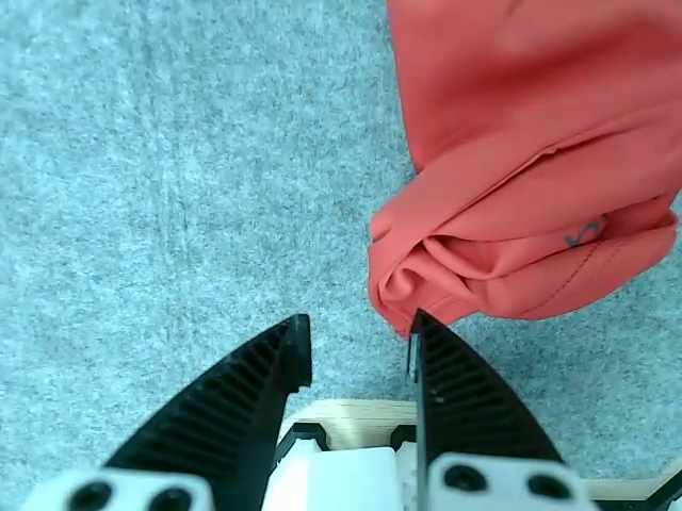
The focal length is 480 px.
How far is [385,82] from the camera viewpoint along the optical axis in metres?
0.19

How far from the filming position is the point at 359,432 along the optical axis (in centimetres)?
25.9

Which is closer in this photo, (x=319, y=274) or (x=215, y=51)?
(x=215, y=51)

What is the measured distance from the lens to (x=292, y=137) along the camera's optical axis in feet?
0.64

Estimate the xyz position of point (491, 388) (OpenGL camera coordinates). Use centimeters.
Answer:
(3.3, -2.8, -9.8)

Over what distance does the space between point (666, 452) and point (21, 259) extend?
1.101 ft

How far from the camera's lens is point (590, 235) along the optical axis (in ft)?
0.57

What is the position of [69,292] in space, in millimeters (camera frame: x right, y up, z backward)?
(-119, -19, -223)

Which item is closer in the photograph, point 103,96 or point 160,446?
point 160,446

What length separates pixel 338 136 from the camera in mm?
195

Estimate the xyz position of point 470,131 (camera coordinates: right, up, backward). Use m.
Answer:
(0.051, 0.043, -0.174)

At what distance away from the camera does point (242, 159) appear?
198 mm

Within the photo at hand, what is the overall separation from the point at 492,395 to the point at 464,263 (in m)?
0.08

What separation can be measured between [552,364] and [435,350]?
15.2cm

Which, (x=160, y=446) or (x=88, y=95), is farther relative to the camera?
(x=88, y=95)

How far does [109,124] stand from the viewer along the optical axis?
0.19 m

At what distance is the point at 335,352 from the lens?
0.23 m

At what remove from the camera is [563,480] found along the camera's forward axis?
7.4cm

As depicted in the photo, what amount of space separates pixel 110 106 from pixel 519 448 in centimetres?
18.4

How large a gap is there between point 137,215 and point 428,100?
129 mm

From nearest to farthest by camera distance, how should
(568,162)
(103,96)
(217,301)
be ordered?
(568,162), (103,96), (217,301)

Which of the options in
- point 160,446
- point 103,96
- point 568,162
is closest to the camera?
point 160,446

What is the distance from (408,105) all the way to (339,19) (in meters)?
0.04
